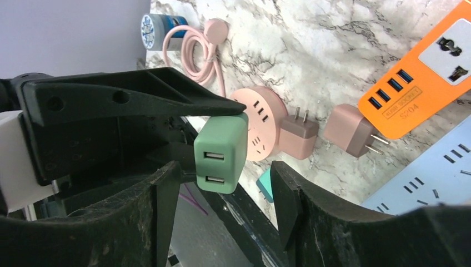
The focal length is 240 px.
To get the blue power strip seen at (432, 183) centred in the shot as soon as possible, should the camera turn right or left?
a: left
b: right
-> b: right
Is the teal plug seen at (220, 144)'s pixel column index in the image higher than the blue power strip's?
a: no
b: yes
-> a: no
